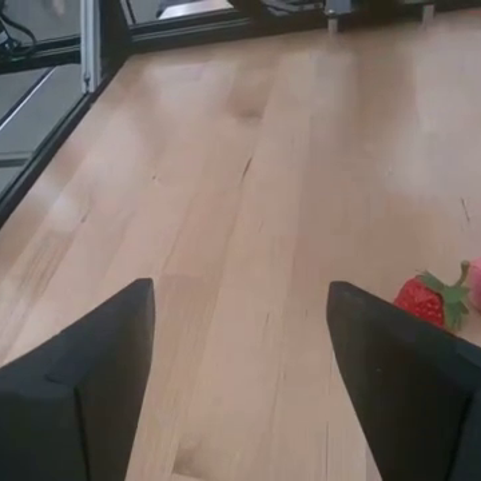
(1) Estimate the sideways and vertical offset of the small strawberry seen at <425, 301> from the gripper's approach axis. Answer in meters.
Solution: To center the small strawberry seen at <425, 301> on the tool axis, the gripper moves 0.112 meters right and 0.058 meters down.
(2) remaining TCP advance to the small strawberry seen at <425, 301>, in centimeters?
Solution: To be level with the small strawberry seen at <425, 301>, the gripper must still advance 11.2 centimeters.
